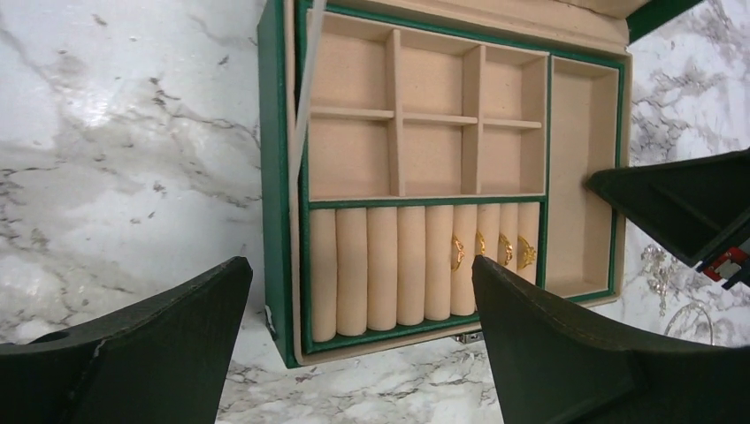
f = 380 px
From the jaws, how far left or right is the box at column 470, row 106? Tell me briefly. For the box at column 470, row 106: 5.9 centimeters right.
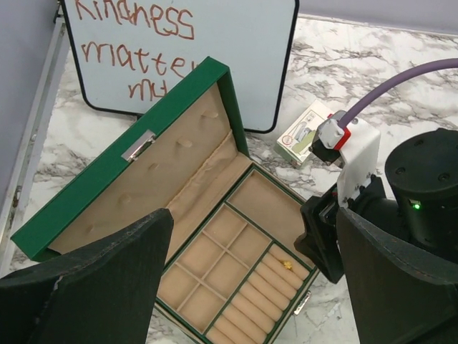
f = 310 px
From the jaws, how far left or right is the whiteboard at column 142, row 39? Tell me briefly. For the whiteboard at column 142, row 39: 16.1 centimeters left.
